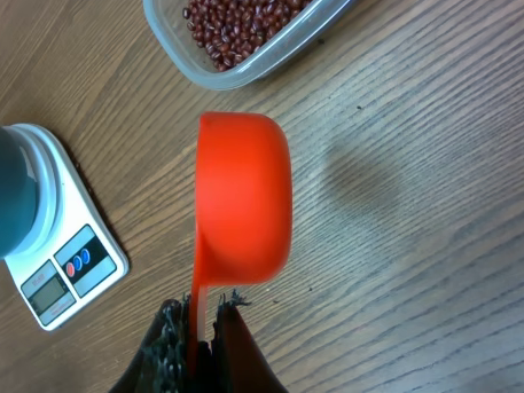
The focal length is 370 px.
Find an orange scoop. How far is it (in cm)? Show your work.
Location: (243, 159)
Edge pixels: (195, 242), (289, 246)
Apparent span = sqrt((289 - 195)^2 + (246 - 242)^2) = 94 px
Actual span ≈ 2.5 cm
Depth = focal length * actual span / apparent span = 370 * 2.5 / 94 = 9.8 cm
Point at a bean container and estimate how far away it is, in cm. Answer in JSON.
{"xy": [164, 15], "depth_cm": 26.2}
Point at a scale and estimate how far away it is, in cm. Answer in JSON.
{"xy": [68, 261], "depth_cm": 38.7}
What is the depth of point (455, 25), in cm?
23.4
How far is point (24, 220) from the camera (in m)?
0.360
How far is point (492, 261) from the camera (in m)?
0.230
